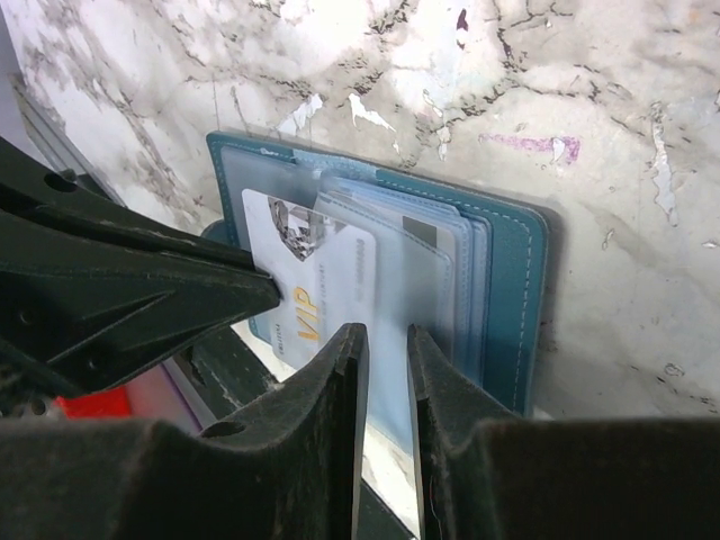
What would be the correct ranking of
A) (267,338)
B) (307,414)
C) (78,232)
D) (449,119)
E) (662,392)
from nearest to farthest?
(307,414) < (662,392) < (449,119) < (78,232) < (267,338)

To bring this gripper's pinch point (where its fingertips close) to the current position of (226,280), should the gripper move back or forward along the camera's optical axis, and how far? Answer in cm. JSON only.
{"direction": "forward", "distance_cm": 3.0}

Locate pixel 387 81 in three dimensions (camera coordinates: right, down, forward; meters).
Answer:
(0.008, -0.053, 0.137)

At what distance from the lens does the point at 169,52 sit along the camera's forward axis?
0.777 feet

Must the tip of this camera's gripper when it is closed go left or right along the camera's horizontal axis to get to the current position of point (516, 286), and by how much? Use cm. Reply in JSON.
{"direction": "right", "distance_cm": 3.1}

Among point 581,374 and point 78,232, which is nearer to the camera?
point 581,374

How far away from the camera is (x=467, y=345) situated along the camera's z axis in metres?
0.136

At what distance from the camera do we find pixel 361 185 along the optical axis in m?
0.149

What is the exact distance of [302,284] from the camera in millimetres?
184

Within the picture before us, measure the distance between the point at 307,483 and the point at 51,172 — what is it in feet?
0.525

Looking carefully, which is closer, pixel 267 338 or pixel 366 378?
pixel 366 378

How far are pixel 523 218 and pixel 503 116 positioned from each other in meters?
0.025

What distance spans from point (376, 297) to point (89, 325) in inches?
4.10

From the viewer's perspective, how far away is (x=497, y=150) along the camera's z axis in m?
0.117

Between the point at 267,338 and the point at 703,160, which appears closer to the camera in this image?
the point at 703,160

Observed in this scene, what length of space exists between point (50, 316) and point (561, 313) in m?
0.169

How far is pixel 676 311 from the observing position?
0.096 metres

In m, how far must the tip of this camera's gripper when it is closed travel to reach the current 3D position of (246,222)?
0.080

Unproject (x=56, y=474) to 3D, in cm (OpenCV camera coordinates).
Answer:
(-2.0, 1.3, 3.3)

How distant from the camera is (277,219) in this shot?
0.594 ft

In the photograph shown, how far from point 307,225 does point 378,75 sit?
56 millimetres

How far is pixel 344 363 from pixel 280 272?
8.9 cm

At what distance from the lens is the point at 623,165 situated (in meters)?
0.094

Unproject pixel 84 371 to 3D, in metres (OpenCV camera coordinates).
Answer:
(-0.101, 0.038, 0.188)

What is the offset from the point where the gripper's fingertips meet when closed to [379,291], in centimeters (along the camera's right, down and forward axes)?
(-0.2, -1.3, 0.7)

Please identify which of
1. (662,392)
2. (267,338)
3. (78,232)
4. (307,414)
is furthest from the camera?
(267,338)

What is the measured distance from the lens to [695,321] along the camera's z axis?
9.4 centimetres
